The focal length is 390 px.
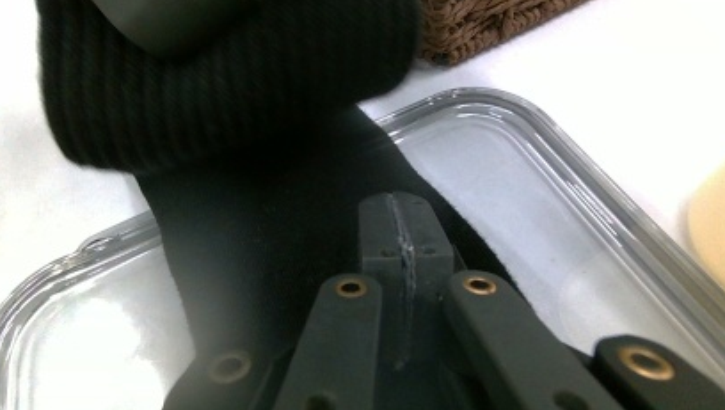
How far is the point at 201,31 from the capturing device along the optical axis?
0.067 meters

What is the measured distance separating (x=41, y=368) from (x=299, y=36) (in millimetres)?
129

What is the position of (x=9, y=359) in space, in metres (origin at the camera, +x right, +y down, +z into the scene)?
(-0.111, 0.049, 0.119)

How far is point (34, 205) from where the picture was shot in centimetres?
15.0

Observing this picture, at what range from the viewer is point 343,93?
81 mm

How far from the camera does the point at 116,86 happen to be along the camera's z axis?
7.3 centimetres

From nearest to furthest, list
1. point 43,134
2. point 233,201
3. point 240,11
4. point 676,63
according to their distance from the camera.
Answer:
point 240,11
point 233,201
point 676,63
point 43,134

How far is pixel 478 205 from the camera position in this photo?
0.127 meters

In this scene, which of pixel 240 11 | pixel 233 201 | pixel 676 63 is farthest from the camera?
pixel 676 63

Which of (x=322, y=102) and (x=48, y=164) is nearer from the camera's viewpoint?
(x=322, y=102)

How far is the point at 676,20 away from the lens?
157 millimetres

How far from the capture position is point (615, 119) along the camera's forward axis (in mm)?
137

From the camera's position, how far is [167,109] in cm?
7.6

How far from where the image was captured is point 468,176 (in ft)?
0.435

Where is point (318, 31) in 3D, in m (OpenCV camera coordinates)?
(-0.008, -0.033, 0.072)

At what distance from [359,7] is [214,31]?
0.088ft

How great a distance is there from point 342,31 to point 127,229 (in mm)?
111

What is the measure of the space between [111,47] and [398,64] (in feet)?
0.183

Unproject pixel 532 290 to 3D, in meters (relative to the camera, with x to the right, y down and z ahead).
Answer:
(0.049, 0.025, 0.112)

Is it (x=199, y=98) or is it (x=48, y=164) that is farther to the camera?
(x=48, y=164)

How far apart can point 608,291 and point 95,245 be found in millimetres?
165

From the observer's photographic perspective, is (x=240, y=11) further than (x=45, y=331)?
No

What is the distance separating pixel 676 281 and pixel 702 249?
11mm
